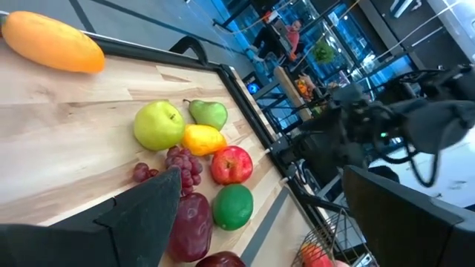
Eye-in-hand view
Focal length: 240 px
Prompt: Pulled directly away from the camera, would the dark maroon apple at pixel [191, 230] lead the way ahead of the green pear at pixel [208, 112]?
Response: no

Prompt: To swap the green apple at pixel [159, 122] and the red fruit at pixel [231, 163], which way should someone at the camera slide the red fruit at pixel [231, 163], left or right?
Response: left

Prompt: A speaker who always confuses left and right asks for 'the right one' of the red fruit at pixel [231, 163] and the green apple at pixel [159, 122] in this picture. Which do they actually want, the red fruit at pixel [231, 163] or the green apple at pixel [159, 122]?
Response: the green apple

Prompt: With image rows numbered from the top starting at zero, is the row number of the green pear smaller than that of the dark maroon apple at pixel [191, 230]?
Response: yes

